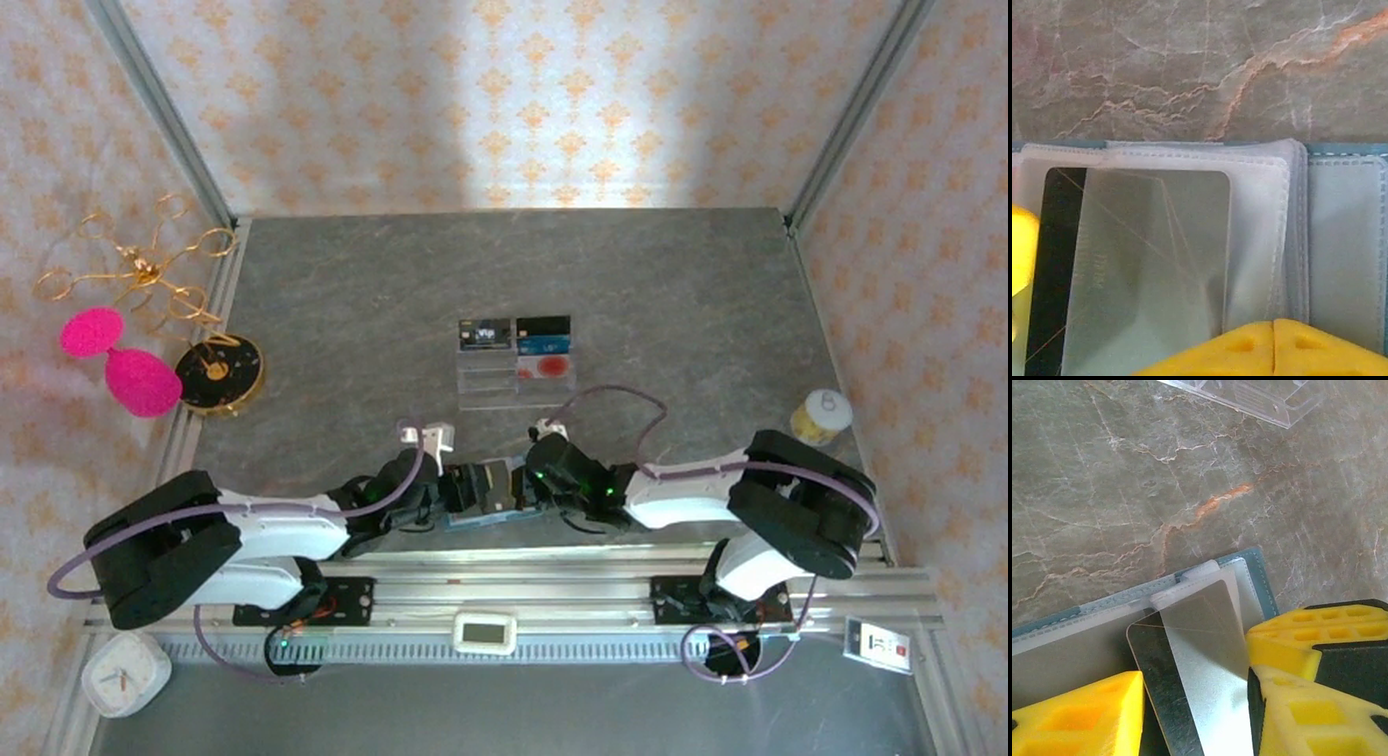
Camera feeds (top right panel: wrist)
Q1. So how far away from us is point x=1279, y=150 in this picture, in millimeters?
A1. 95 mm

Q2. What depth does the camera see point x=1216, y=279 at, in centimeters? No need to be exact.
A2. 10 cm

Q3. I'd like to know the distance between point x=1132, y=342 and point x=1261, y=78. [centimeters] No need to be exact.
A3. 7 cm

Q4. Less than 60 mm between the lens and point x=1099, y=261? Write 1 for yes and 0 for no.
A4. 0

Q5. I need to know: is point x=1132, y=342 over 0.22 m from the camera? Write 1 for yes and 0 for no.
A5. 0

